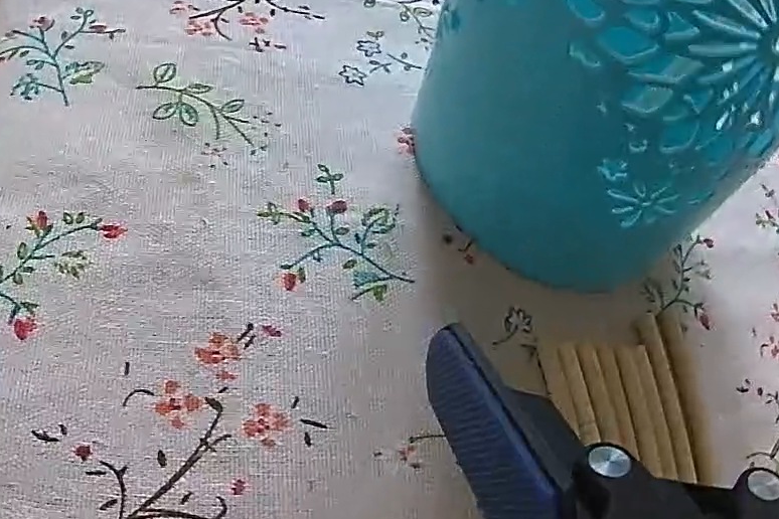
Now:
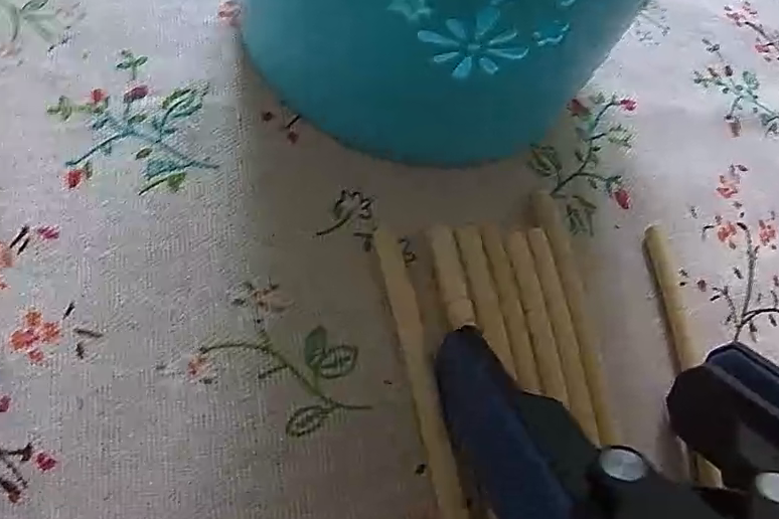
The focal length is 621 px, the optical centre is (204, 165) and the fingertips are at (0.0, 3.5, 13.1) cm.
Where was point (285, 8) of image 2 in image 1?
[494, 154]
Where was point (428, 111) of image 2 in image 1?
[585, 248]
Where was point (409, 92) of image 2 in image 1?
[577, 232]
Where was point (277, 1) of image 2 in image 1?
[485, 146]
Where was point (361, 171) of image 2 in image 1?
[521, 291]
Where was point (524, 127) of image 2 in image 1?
[642, 262]
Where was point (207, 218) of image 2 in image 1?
[408, 326]
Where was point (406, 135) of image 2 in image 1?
[560, 265]
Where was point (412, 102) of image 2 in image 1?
[576, 240]
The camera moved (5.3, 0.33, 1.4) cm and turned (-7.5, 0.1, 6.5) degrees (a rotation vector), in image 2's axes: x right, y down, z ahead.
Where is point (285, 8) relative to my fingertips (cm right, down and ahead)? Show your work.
In image 1: (494, 154)
Lens distortion: too large to triangulate
Depth ≈ 12.4 cm
Right of the camera = (x - centre x) × depth / focal length = (285 - 204) × 12.4 / 621 = 1.6 cm
Down from the camera = (y - centre y) × depth / focal length = (8 - 165) × 12.4 / 621 = -3.1 cm
Offset = (right, down, depth) - fingertips = (1.6, -3.1, 12.4) - (0.0, 3.5, 13.1) = (1.6, -6.6, -0.7) cm
Between the fingers? no
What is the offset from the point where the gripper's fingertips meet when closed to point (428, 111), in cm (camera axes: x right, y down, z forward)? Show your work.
In image 1: (585, 248)
Lens distortion: too large to triangulate
Depth ≈ 12.3 cm
Right of the camera ≈ 4.6 cm
Down from the camera ≈ -1.1 cm
Offset = (right, down, depth) - fingertips = (4.6, -1.1, 12.3) - (0.0, 3.5, 13.1) = (4.6, -4.6, -0.8) cm
Between the fingers? no
